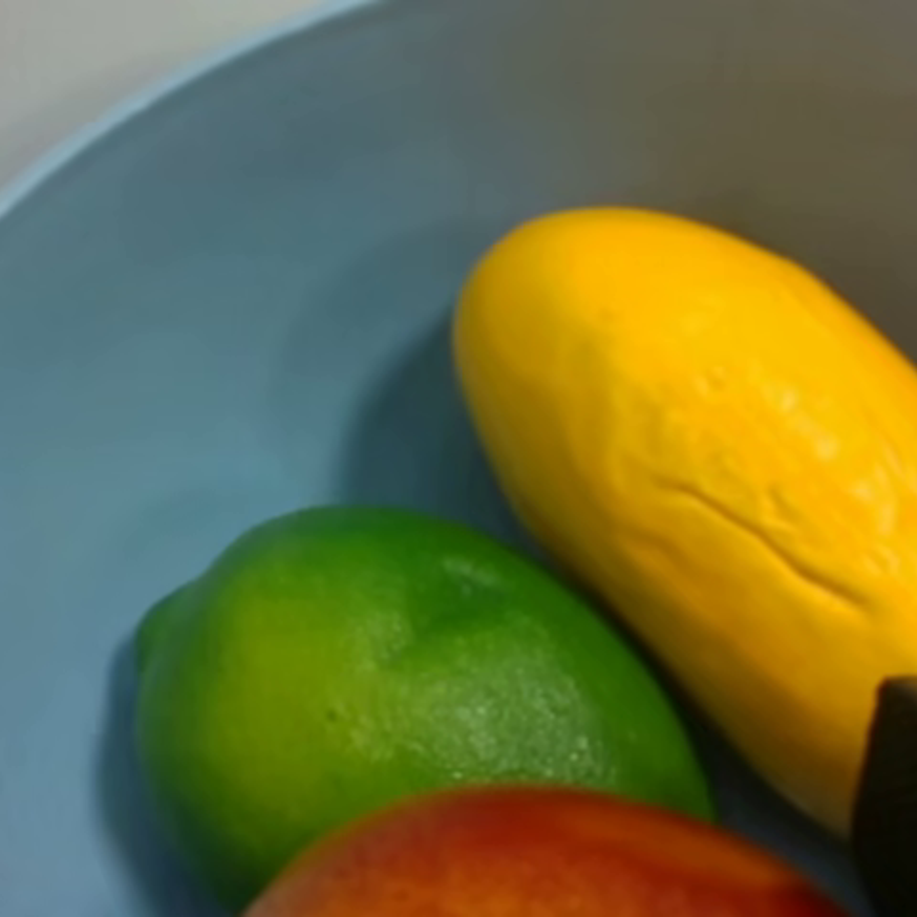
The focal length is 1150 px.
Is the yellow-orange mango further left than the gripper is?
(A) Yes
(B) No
B
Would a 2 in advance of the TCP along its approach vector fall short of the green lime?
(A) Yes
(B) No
B
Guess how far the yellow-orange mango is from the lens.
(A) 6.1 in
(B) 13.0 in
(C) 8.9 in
A
